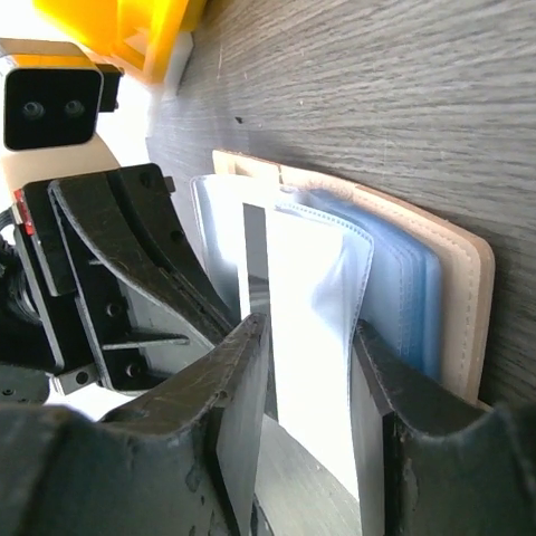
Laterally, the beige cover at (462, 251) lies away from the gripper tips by 3 cm right.
